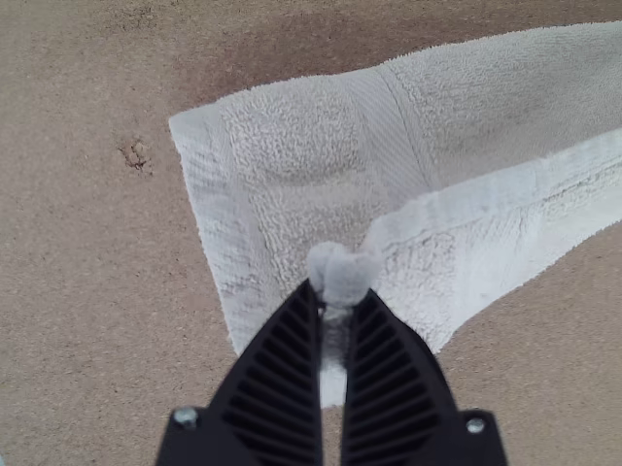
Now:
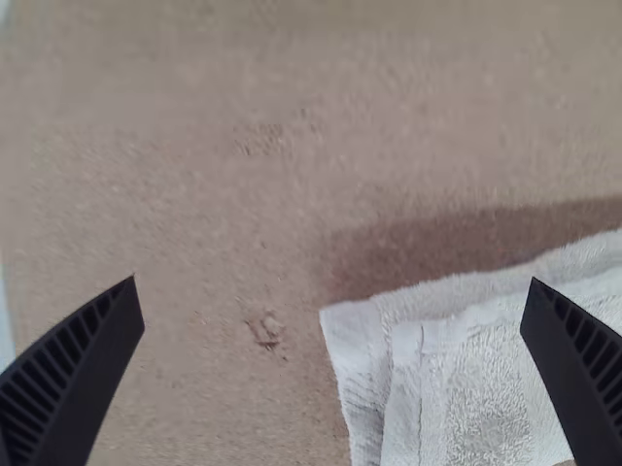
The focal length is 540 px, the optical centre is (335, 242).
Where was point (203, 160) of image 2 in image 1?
[91, 37]
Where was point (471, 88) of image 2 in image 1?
out of view
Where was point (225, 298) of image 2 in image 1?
[104, 133]
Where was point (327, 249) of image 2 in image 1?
[181, 83]
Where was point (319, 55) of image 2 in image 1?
out of view
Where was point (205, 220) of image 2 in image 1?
[91, 78]
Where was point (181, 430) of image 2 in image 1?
[69, 258]
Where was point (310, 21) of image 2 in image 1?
out of view
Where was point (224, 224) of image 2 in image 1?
[104, 77]
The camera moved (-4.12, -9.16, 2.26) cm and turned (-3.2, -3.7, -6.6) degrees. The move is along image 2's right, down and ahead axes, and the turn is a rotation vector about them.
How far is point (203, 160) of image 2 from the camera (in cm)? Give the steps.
Same point in image 1: (91, 37)
Lens distortion: too large to triangulate
Depth ≈ 19.0 cm
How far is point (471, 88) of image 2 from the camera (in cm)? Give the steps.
Same point in image 1: out of view, so can't triangulate
Depth ≈ 19.6 cm
